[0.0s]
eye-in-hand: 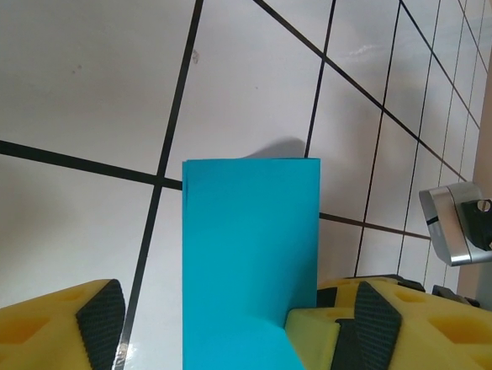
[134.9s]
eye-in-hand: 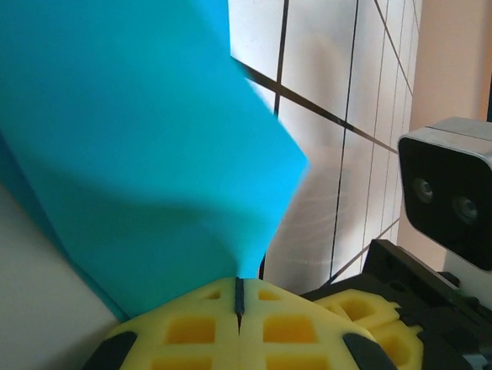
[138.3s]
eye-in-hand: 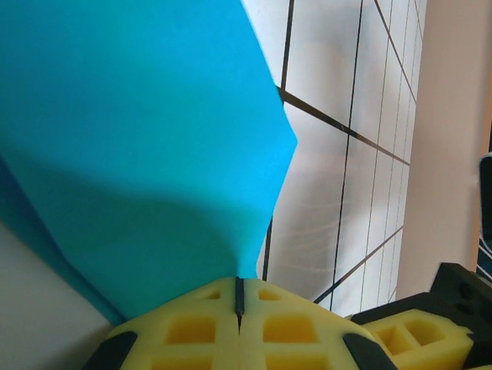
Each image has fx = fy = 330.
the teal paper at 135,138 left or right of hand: Left.
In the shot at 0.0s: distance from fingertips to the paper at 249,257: 8.1cm.
